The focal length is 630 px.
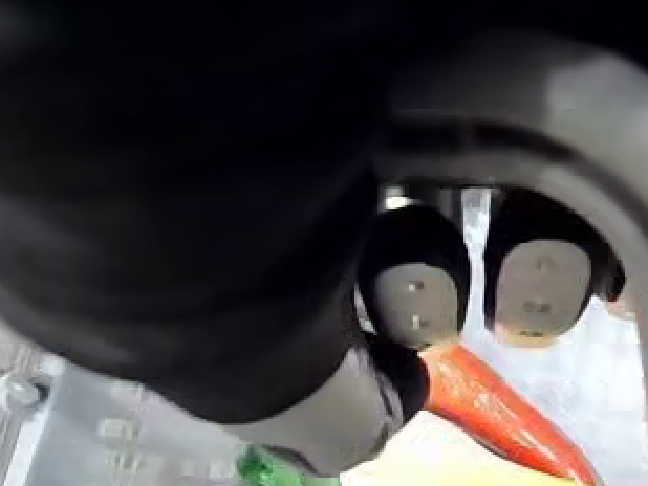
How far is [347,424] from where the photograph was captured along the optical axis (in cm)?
9.2

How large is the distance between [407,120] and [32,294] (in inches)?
1.53

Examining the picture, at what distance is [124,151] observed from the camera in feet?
0.17

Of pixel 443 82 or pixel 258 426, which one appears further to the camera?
pixel 258 426

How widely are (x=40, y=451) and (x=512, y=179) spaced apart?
28.9cm

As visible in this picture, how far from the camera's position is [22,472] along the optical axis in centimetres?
28.8

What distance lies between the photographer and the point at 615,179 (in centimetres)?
5.5

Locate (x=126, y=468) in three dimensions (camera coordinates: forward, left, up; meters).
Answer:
(0.318, 0.098, -0.112)

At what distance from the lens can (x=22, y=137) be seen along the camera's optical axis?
5.3 centimetres

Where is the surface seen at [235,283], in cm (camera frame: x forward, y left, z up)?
(6.4, 0.8, -0.4)

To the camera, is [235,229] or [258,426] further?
[258,426]

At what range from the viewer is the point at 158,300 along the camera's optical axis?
0.06 m

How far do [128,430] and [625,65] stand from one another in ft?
1.02

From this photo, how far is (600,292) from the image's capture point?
3.69 inches

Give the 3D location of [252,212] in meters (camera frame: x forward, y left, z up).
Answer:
(0.058, 0.006, 0.002)

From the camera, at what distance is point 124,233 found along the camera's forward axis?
58 mm

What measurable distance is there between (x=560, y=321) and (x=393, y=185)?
0.150 feet

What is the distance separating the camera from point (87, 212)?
0.06 m

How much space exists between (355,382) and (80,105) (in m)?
0.05

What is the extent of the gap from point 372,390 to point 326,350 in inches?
0.73
